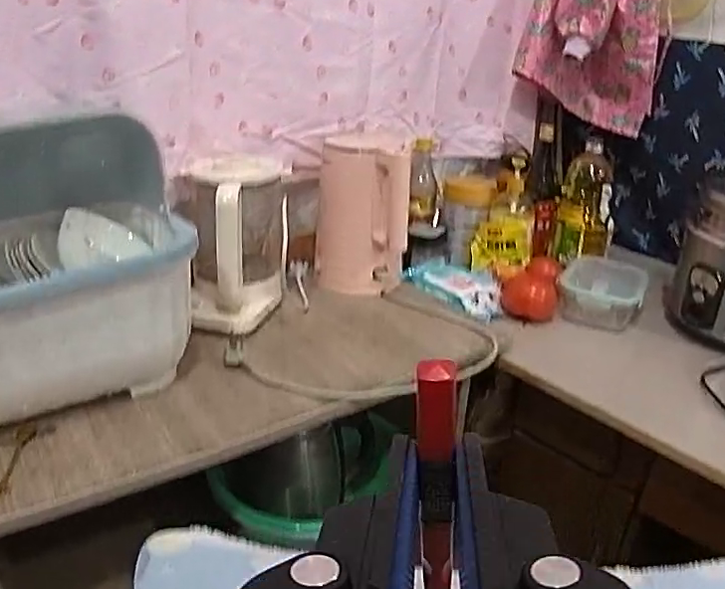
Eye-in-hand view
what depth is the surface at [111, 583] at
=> The camera is 32 inches from the surface at [111, 583].
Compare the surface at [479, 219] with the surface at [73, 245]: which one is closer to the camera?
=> The surface at [73, 245] is in front.
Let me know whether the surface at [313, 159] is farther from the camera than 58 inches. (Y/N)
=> N
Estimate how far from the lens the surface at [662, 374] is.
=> The camera is 33 inches from the surface at [662, 374].
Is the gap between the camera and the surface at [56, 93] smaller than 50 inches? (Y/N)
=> Y
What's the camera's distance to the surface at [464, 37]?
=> It's 46 inches away.
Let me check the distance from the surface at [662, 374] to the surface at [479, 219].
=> Approximately 18 inches.
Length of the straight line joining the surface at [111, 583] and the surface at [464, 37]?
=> About 47 inches, straight-line.
